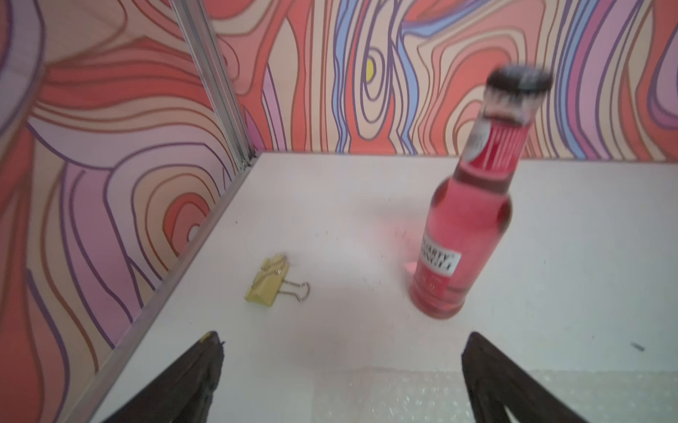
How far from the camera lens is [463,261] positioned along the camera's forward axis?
18.2 cm

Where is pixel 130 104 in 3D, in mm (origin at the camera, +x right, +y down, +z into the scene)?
(-256, -124, 295)

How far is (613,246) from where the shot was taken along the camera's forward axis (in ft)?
0.939

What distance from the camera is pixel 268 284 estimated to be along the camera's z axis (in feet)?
0.911

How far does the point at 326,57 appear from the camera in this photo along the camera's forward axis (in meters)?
0.402

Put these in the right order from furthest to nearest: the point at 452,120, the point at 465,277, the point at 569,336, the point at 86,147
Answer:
1. the point at 452,120
2. the point at 86,147
3. the point at 569,336
4. the point at 465,277

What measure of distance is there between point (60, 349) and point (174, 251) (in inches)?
5.53

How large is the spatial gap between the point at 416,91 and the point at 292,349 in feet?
1.315

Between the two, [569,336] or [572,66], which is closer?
[569,336]

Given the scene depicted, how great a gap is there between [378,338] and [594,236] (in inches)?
11.51

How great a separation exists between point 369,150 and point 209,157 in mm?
296

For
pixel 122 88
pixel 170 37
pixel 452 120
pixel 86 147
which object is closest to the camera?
pixel 86 147

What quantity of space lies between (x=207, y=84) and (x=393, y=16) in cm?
31.6

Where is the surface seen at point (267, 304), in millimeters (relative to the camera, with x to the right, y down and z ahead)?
(-80, 97, 271)

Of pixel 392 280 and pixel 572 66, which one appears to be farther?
pixel 572 66

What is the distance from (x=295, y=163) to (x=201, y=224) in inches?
7.43

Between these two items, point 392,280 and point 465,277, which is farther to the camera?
point 392,280

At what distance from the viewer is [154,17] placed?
0.319m

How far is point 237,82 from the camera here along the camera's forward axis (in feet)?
1.475

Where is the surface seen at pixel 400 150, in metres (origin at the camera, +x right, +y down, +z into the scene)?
(0.121, -0.112, 0.476)

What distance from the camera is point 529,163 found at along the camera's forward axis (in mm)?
402

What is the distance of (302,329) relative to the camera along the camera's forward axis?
0.254 metres

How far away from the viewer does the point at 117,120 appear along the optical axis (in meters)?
0.281
